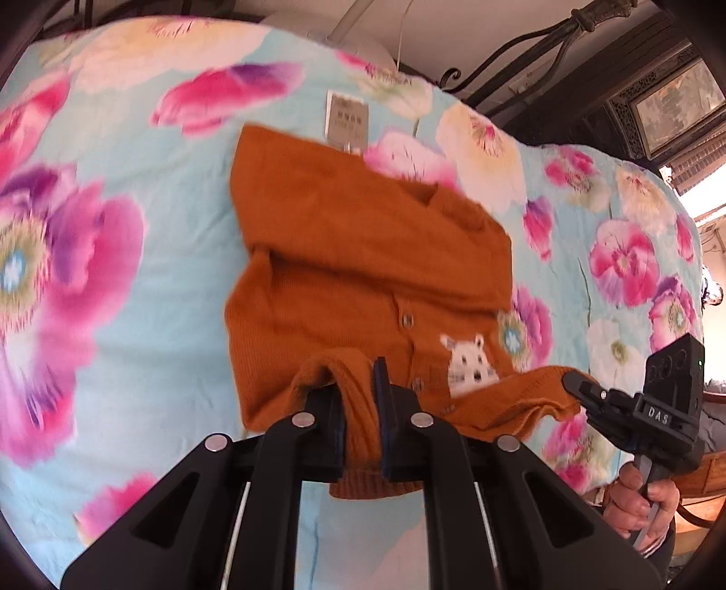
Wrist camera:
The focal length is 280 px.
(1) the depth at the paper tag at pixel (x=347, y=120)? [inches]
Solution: 10.4 in
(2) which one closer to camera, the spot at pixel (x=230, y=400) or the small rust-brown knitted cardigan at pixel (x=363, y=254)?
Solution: The spot at pixel (x=230, y=400)
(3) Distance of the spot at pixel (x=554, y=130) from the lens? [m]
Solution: 0.538 m
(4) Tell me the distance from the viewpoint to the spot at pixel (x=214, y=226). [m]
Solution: 0.184 m
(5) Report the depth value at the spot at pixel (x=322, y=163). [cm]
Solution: 22.5 cm
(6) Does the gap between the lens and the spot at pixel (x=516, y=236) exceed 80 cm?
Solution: No
